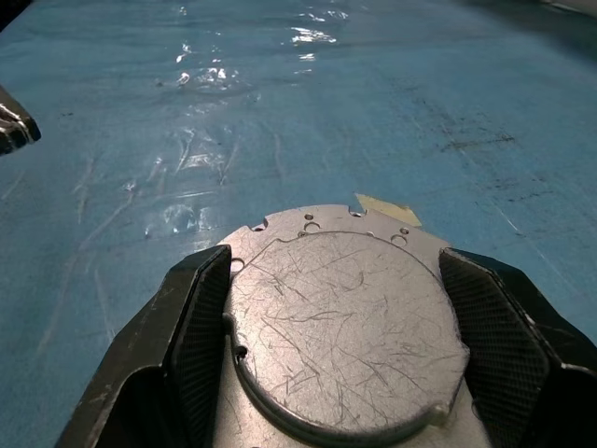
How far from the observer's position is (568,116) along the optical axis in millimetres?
276

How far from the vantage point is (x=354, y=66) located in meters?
0.337

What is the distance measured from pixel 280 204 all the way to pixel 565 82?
0.304 m

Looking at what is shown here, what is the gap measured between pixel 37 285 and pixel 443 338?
0.155m

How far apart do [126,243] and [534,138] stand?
26.2 cm

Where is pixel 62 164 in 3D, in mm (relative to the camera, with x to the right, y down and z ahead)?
(-135, -36, 211)

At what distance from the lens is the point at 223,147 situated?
0.230m

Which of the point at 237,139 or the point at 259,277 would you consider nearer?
the point at 259,277

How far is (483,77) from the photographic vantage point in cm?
32.8

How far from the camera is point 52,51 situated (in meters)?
0.341

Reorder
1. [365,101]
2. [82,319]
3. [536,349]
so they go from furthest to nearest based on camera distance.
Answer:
[365,101]
[82,319]
[536,349]

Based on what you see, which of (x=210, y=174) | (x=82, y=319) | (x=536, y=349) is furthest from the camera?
(x=210, y=174)

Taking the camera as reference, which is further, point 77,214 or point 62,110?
point 62,110

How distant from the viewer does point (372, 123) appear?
0.845ft

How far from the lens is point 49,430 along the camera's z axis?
0.111 m

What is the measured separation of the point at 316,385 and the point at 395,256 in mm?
44

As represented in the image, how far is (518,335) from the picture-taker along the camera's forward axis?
0.219ft

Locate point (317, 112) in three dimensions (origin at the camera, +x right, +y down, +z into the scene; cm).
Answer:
(1.6, -8.3, 26.7)

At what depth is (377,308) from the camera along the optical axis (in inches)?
3.48

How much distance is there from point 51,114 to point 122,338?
25.3 cm

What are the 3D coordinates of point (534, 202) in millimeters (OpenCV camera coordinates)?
(130, -14, 199)

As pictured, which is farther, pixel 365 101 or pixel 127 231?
pixel 365 101

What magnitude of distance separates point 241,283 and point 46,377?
8.3cm
